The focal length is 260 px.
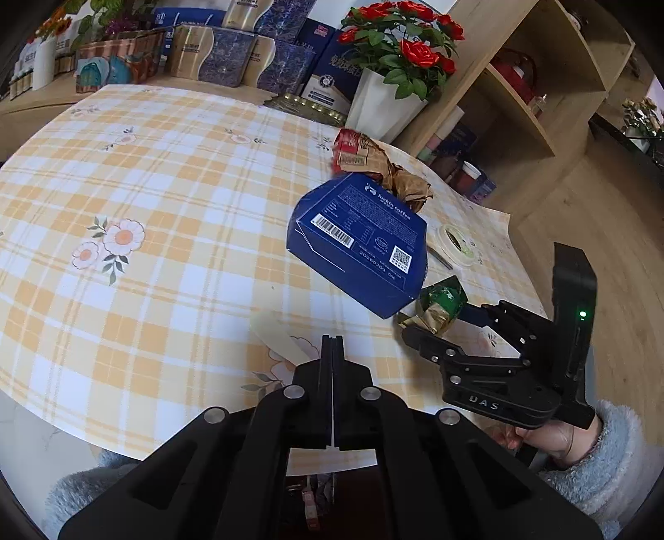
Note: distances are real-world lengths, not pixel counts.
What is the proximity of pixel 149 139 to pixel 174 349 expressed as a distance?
0.273 meters

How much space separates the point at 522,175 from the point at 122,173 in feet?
3.294

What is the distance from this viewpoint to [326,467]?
0.136m

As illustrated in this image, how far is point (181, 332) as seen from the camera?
0.147m

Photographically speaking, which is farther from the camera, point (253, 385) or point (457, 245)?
point (457, 245)

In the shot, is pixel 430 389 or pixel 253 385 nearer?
pixel 253 385

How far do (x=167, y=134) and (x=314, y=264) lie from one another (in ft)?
0.888

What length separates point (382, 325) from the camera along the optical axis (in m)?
0.232

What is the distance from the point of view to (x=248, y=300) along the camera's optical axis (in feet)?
0.609

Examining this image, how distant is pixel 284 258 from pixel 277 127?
29.0 cm

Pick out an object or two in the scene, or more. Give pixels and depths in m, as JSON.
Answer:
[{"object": "wrapper", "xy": [440, 301], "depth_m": 0.209}, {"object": "cream plastic fork", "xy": [278, 337], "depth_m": 0.180}]

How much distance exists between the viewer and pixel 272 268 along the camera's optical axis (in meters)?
0.212

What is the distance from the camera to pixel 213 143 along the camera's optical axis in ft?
0.909

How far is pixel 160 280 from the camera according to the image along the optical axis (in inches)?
6.23

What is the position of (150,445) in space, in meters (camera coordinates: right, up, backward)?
(-0.105, -0.099, -0.096)

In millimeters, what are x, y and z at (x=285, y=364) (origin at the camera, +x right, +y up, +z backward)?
(-31, -62, -170)

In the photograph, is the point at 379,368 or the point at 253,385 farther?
the point at 379,368

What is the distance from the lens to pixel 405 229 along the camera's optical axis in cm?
27.0
